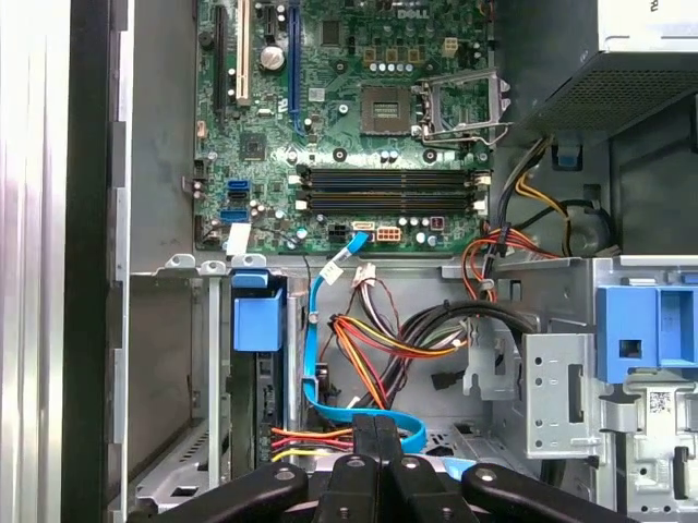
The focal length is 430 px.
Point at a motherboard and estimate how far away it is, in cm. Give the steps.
Pixel: (347, 113)
Opposite edges: (196, 124), (495, 128)
Size in the image = √((495 - 196)² + (128 - 124)²) = 299 px
Real size ≈ 24.2 cm
Depth = focal length × real size / size in the image = 430 × 24.2 / 299 = 34.8 cm
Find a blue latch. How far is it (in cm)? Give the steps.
Pixel: (648, 324)
Opposite edges: (647, 288), (647, 367)
Size in the image = 367 - 288 = 79 px
Real size ≈ 3.7 cm
Depth = focal length × real size / size in the image = 430 × 3.7 / 79 = 20.1 cm
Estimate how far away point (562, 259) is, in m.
0.229
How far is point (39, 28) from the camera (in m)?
0.372
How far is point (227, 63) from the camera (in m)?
0.353
